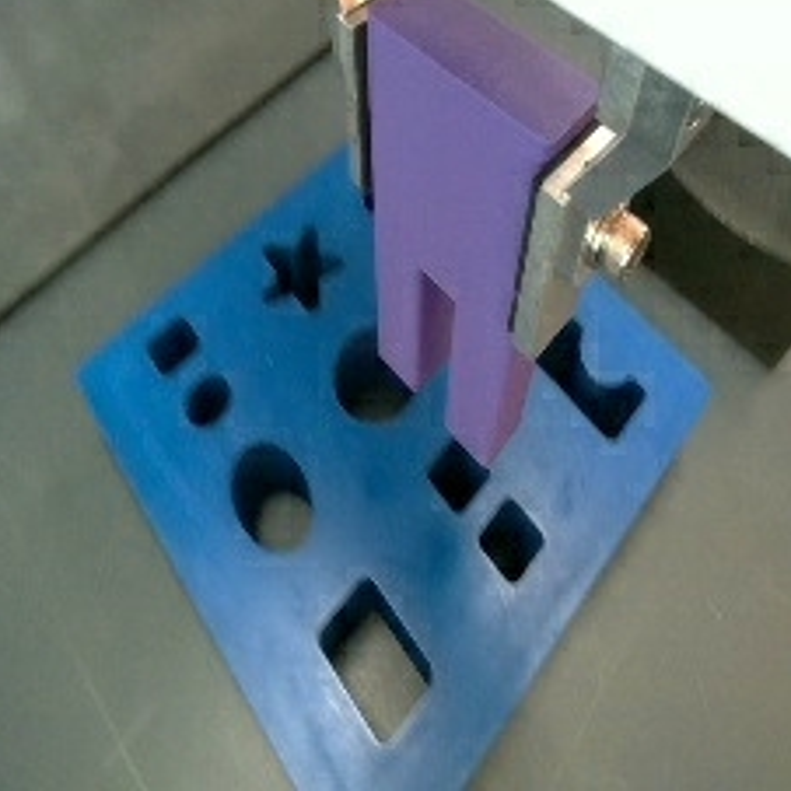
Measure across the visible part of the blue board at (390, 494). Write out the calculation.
True size: about 23.9 cm
Edges: (131, 327), (572, 612)
Apparent size = sqrt((572 - 131)^2 + (612 - 327)^2) = 525 px
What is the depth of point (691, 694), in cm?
26.1
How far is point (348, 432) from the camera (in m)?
0.261
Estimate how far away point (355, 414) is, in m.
0.315
